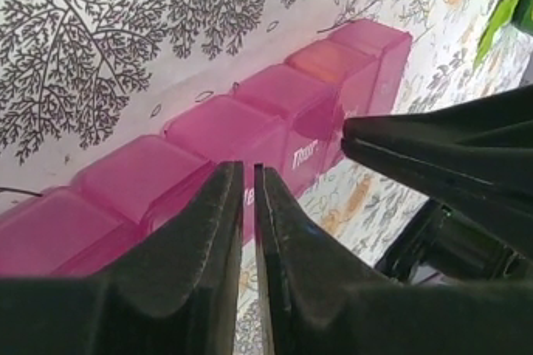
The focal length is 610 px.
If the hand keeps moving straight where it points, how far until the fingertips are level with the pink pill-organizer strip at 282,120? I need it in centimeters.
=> 2.1cm.
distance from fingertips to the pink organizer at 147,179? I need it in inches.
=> 1.0in.
